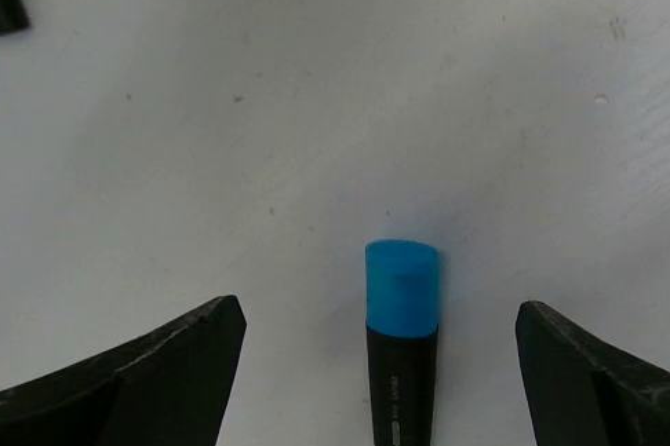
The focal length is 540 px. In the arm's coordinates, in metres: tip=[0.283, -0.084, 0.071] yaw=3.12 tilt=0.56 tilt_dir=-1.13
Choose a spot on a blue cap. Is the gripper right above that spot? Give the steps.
Blue cap: at (403, 289)
Going straight down, the gripper lands at: (416, 254)
Offset right in the picture: about -0.004 m
Offset up in the picture: about -0.012 m
Picture right, in the arm's axes = (cos(yaw), sin(yaw)) = (cos(3.12), sin(3.12)) = (-1.000, 0.022)
Picture up, in the arm's axes = (-sin(yaw), cos(yaw)) = (-0.022, -1.000)
Move = offset right * picture right + offset up * picture up = -0.004 * (-1.000, 0.022) + (-0.012) * (-0.022, -1.000) = (0.004, 0.012) m
Goal = tip + move = (0.283, -0.084) + (0.004, 0.012) = (0.287, -0.072) m
Distance to move = sqrt(0.004^2 + 0.012^2) = 0.013 m
Lined up (within 0.02 m)? 0.013 < 0.02, so yes
